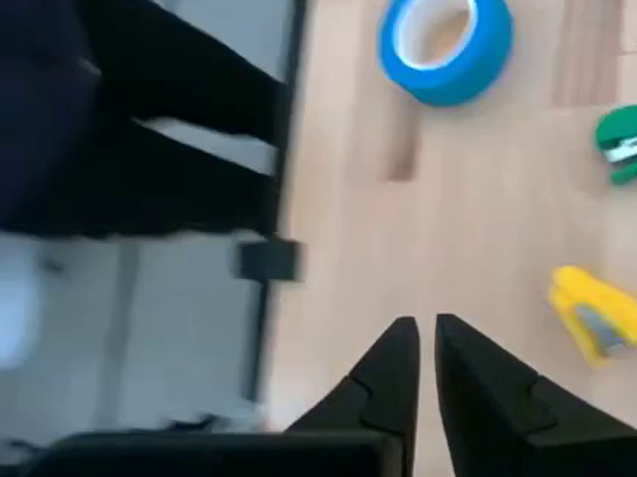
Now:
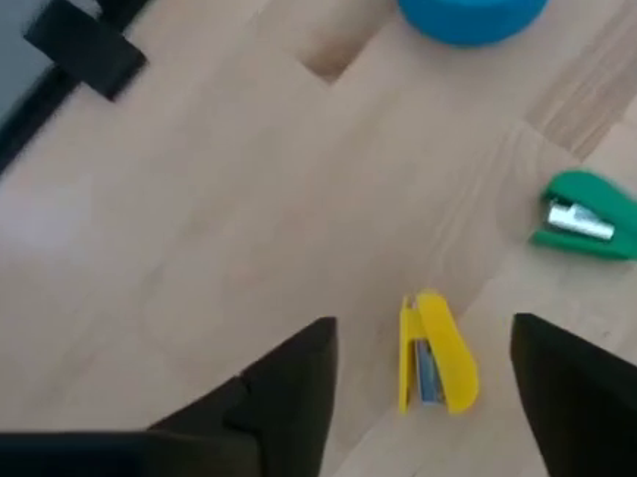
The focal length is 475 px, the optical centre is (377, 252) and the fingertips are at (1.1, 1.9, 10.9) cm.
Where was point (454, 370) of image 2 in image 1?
[618, 312]
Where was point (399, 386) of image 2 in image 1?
[584, 347]
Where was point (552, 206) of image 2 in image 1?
[608, 151]
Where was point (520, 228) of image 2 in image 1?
[601, 179]
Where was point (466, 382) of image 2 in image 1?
[634, 316]
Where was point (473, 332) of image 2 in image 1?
[619, 276]
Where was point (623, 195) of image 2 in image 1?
out of view
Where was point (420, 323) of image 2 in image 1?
[567, 294]
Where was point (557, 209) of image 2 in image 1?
[613, 150]
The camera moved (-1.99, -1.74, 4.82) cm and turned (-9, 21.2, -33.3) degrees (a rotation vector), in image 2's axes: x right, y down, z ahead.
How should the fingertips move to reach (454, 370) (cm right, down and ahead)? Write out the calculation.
In image 1: (618, 312)
Lens distortion: small
Corrected for the turn = (618, 312) rotated by (9, -21.2, 33.3) degrees = (387, 300)
Disparity in y = 300 - 370 = -70 px
Pixels from centre = 300 - 252 = 48 px
Depth = (focal length · move down - pixels from centre · move ahead) / disparity = (475 · (-1.74) - 48 · 4.82) / (-70) = (-826.5 - 231.36) / (-70) = -1057.86 / (-70) = 15.1 cm
Right of the camera = (x - centre x) · depth / focal length = (454 - 377) · 15.1 / 475 = 2.4 cm
Down from the camera = (y - centre y) · depth / focal length = (370 - 252) · 15.1 / 475 = 3.8 cm
From the fingertips = (right, down, depth) - fingertips = (2.4, 3.8, 15.1) - (1.1, 1.9, 10.9) = (1.3, 1.9, 4.2) cm
Is that point where the fingertips would close? no
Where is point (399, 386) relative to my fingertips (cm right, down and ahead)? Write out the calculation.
In image 1: (584, 347)
Lens distortion: small
Corrected for the turn = (584, 347) rotated by (9, -21.2, 33.3) degrees = (346, 312)
Disparity in y = 312 - 386 = -74 px
Pixels from centre = 312 - 252 = 60 px
Depth = (focal length · move down - pixels from centre · move ahead) / disparity = (475 · (-1.74) - 60 · 4.82) / (-74) = (-826.5 - 289.2) / (-74) = -1115.7 / (-74) = 15.1 cm
Right of the camera = (x - centre x) · depth / focal length = (399 - 377) · 15.1 / 475 = 0.7 cm
Down from the camera = (y - centre y) · depth / focal length = (386 - 252) · 15.1 / 475 = 4.3 cm
From the fingertips = (right, down, depth) - fingertips = (0.7, 4.3, 15.1) - (1.1, 1.9, 10.9) = (-0.4, 2.4, 4.2) cm
Is that point where the fingertips would close? no
